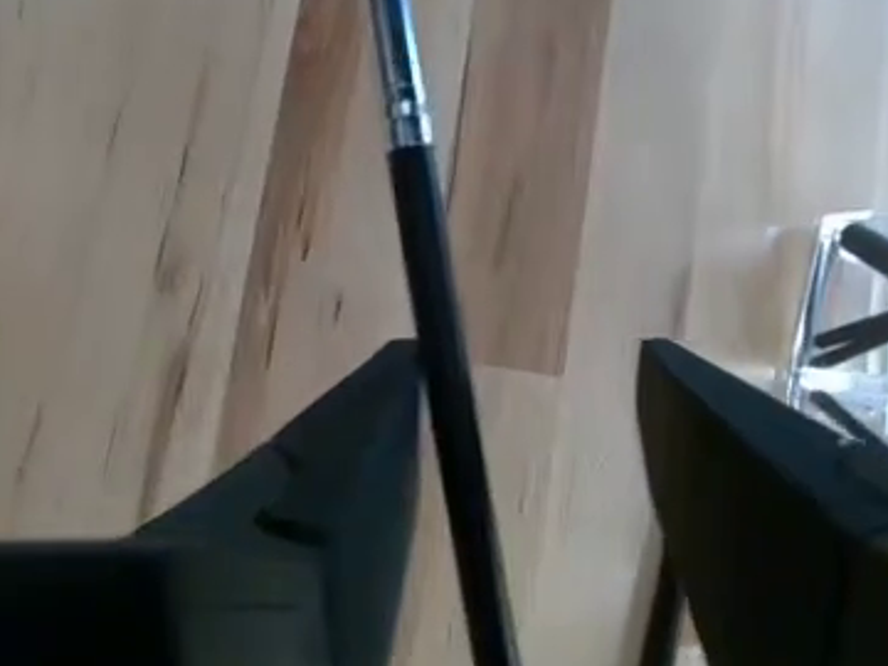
Prompt: Determine the left-right offset of the slim black makeup brush near (854, 339) from the fingertips.
Response: Should be 11.4 cm to the right.

Prompt: If the end effector travels 7 cm straight along where it's pointed, does it stop short of the slim black makeup brush near (854, 339)? Write 1 for yes and 0 for no.
Response: 1

